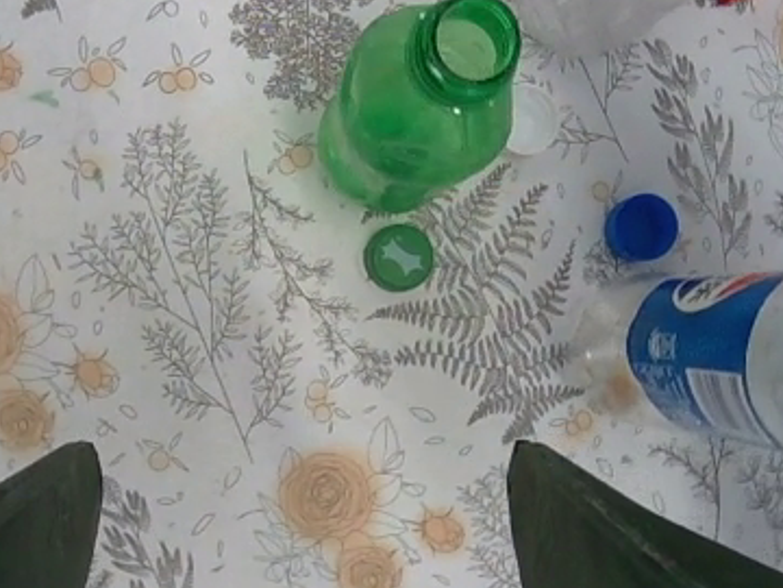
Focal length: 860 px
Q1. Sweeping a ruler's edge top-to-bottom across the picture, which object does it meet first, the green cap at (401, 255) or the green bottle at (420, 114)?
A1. The green bottle

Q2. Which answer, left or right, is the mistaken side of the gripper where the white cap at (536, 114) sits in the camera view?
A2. Left

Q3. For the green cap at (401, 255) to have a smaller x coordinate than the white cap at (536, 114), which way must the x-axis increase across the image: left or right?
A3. Right

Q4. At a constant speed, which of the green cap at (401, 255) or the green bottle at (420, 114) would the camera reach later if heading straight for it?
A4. The green cap

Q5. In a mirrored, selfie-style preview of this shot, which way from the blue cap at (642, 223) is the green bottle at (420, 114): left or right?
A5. Right

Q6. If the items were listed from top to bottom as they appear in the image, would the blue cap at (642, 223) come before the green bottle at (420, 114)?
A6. No

